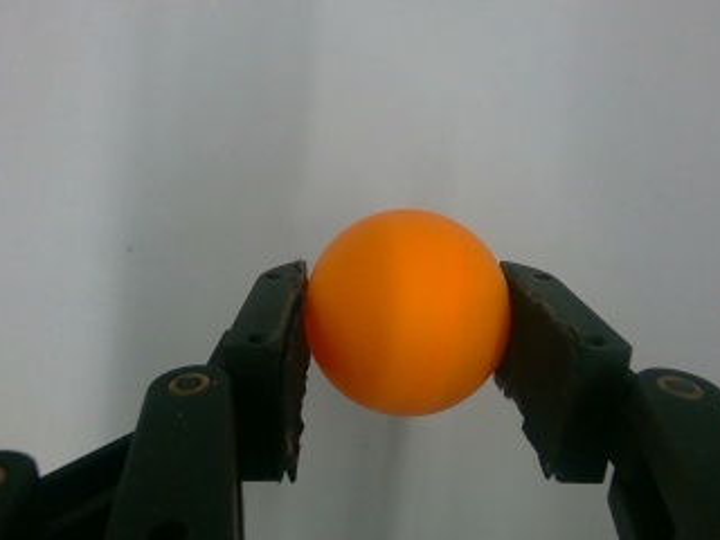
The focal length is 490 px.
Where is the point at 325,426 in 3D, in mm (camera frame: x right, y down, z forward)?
(-12, 52, 164)

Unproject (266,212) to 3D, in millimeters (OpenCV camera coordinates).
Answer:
(-32, -20, 168)

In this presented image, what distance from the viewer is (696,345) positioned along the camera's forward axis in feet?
0.501

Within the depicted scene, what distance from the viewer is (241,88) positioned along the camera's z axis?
0.559ft

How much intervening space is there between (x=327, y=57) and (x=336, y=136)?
0.028m

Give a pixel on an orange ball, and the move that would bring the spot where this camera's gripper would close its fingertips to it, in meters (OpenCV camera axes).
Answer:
(406, 311), offset (-0.003, -0.001, -0.043)

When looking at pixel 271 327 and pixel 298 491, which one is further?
pixel 298 491

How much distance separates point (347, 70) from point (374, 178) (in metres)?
0.039

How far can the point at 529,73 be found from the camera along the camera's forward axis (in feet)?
0.525

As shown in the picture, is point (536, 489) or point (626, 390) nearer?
point (626, 390)

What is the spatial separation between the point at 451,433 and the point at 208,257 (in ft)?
0.332

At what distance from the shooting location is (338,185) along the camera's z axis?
0.166 metres

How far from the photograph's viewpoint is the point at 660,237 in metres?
0.155

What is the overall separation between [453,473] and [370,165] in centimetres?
10.6

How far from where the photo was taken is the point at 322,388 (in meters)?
0.165

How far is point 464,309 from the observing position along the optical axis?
7.2 centimetres

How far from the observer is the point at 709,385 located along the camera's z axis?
67 mm

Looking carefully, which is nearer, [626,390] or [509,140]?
[626,390]
